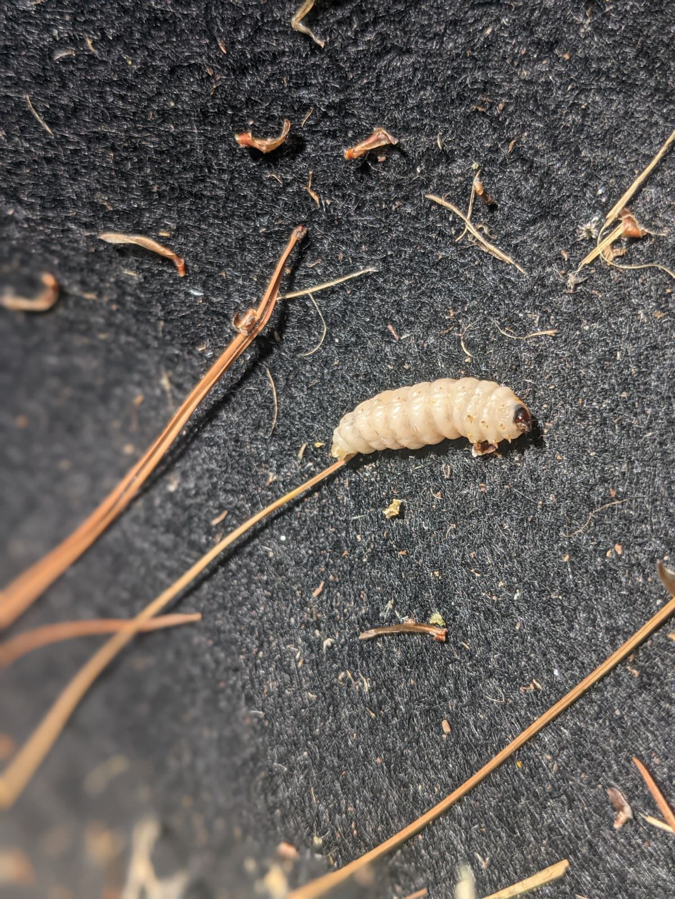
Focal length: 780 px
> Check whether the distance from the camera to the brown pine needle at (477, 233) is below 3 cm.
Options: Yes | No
No
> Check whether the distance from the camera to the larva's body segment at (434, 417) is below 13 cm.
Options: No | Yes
Yes
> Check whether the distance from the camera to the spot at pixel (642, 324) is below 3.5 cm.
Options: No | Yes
No
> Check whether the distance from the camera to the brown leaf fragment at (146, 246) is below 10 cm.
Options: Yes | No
Yes
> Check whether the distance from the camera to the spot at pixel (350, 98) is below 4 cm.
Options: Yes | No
No
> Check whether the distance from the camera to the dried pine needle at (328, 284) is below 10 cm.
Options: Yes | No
Yes
